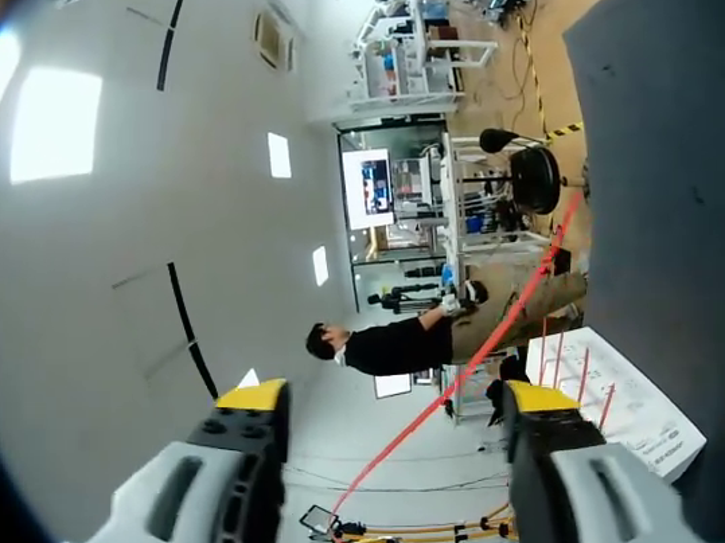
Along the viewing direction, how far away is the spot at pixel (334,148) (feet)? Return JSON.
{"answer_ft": 17.9}

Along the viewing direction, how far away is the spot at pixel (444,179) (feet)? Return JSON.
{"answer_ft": 5.8}

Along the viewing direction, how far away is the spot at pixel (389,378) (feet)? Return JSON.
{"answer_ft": 8.5}

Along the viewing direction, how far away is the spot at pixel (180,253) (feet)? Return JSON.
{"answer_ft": 5.9}

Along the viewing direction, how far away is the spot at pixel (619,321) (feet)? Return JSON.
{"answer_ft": 0.8}

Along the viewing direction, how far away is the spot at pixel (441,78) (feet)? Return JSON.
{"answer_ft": 11.5}

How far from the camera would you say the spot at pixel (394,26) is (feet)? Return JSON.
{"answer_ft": 11.1}

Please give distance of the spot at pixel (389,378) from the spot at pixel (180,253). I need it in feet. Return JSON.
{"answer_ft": 7.0}

